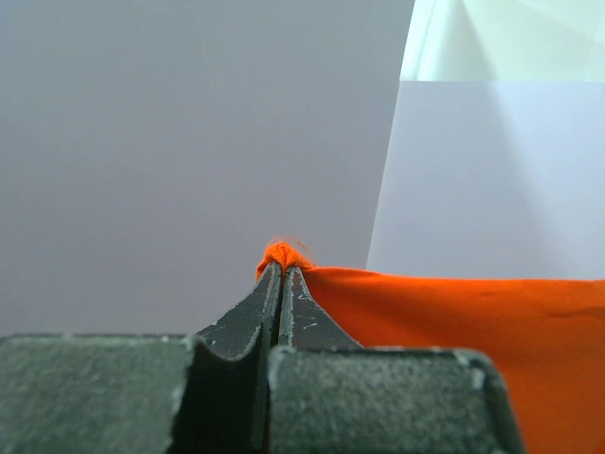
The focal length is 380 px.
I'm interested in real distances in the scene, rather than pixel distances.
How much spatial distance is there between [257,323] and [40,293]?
2.406ft

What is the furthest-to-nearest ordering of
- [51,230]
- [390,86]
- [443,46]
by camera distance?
[390,86], [443,46], [51,230]

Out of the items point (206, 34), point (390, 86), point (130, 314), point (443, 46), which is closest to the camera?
point (206, 34)

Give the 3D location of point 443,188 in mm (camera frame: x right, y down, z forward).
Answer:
(366, -101, 974)

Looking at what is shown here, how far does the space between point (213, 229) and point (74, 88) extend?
366mm

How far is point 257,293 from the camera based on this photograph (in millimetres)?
109

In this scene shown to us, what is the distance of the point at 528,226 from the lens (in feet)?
2.69

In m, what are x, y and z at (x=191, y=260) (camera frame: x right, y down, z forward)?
(-0.241, 0.072, 0.819)

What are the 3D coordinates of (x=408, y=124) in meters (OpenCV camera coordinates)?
(0.296, -0.286, 1.051)

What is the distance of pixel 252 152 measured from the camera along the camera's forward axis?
83.9 centimetres

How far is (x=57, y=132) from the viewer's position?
1.998 feet

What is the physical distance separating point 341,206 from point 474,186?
0.34m

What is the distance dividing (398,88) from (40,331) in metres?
1.03

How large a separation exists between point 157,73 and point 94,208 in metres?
0.27

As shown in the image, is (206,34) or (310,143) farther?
(310,143)

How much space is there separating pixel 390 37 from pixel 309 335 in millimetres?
1084

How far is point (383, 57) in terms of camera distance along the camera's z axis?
100.0cm

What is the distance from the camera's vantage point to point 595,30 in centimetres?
72.5

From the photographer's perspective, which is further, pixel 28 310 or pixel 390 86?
pixel 390 86

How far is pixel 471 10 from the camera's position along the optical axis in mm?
906

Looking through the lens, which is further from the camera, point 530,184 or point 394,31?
point 394,31

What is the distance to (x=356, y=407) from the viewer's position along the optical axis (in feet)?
0.10

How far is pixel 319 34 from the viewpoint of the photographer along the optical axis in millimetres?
864
